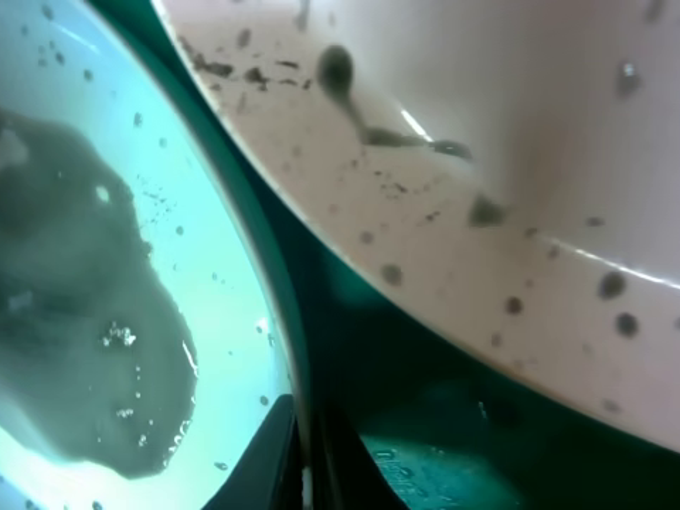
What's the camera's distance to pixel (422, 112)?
0.07 metres
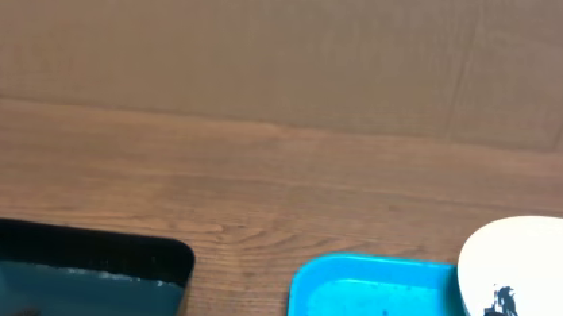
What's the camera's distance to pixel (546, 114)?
0.58 metres
